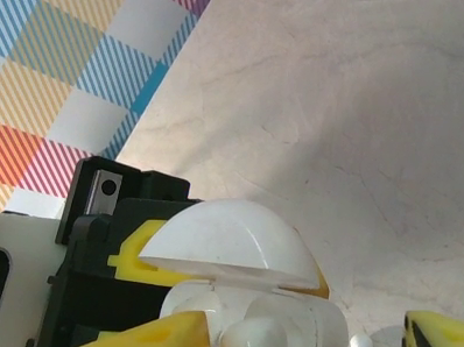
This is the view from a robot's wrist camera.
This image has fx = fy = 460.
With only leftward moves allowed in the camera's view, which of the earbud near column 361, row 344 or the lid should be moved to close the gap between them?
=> the earbud
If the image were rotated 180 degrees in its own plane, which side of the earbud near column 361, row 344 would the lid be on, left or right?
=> right
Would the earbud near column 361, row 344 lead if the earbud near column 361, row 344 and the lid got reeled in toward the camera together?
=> no
